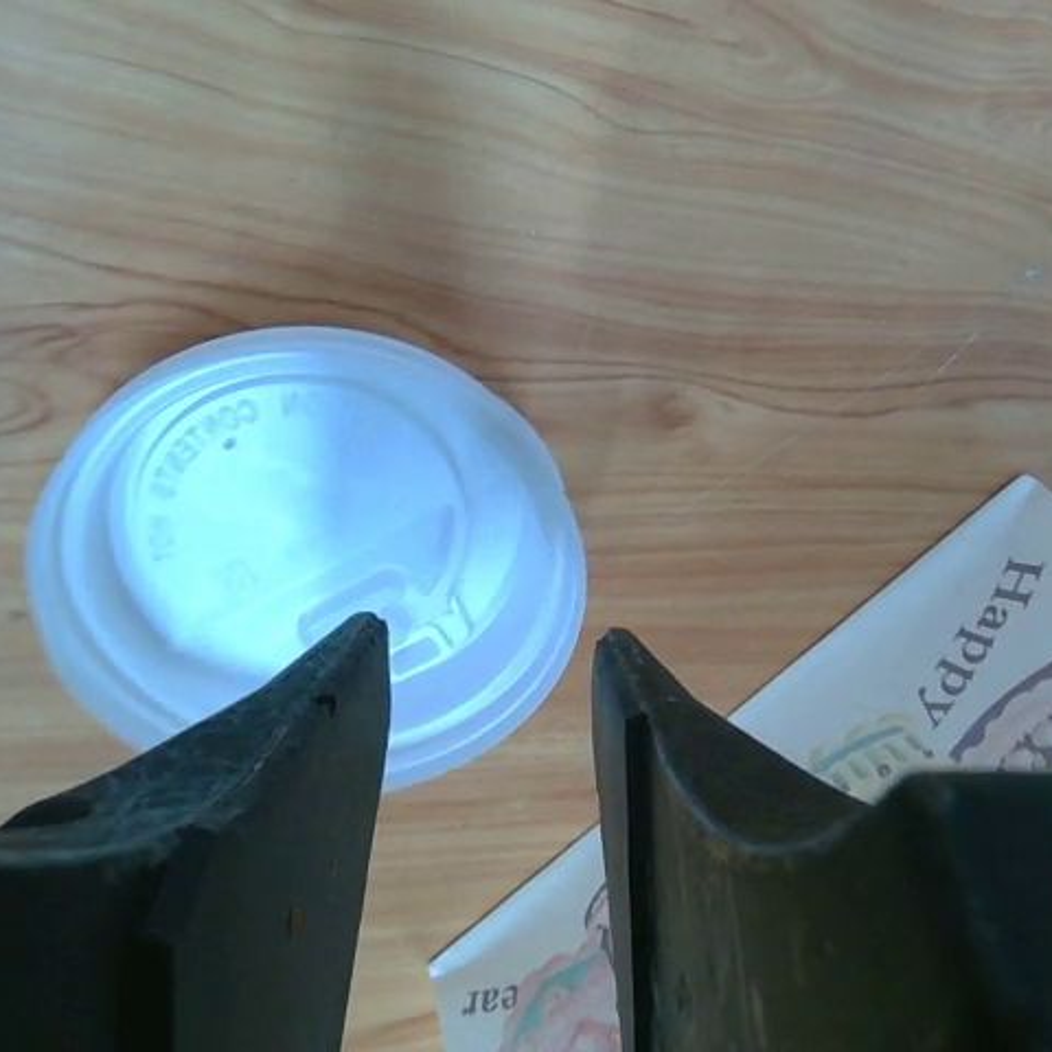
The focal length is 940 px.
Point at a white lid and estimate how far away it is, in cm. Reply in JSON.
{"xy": [305, 483], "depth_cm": 16.3}
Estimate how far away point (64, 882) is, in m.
0.047
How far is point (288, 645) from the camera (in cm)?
17.9
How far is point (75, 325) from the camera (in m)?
0.151
